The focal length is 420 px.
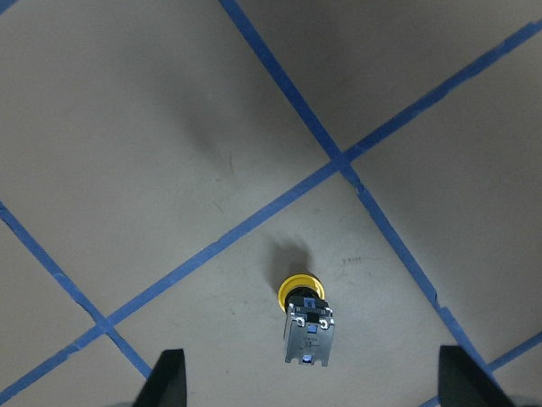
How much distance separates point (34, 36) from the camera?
30.8cm

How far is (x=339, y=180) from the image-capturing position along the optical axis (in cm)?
33.5

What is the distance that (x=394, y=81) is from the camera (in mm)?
319

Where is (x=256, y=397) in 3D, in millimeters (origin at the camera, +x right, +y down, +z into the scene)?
(-13, 177, 377)

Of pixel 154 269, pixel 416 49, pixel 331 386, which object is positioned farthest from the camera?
pixel 331 386

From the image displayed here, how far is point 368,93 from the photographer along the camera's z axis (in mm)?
321

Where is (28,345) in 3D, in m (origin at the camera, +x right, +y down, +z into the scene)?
(-0.211, 0.123, 0.361)

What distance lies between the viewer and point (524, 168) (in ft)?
1.100

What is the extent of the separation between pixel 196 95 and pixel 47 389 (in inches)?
11.48

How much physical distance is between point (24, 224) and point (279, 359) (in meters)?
0.242

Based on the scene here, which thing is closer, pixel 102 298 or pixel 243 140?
pixel 243 140

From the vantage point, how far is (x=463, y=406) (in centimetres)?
12.4

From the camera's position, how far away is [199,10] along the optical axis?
30.6cm

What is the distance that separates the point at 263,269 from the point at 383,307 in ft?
0.363

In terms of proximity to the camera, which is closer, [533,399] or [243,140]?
[243,140]

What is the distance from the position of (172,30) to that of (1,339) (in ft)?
0.975

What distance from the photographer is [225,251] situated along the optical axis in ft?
1.135

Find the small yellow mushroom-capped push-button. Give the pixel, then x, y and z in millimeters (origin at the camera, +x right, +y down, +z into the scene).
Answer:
[305,326], at (23, 83, 279)
